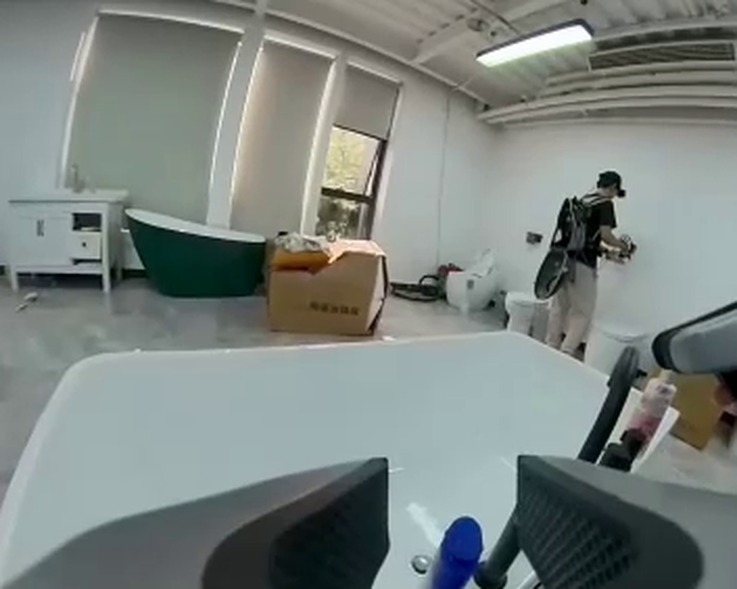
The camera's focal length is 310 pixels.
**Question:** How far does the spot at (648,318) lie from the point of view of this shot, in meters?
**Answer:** 2.28 meters

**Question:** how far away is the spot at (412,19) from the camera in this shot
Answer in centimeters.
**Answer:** 262 centimeters

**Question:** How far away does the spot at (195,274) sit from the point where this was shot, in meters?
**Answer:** 2.71 meters

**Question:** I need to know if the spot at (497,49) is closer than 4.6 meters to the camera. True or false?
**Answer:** True

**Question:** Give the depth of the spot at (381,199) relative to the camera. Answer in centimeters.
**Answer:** 392 centimeters

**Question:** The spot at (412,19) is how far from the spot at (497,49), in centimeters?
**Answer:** 99 centimeters

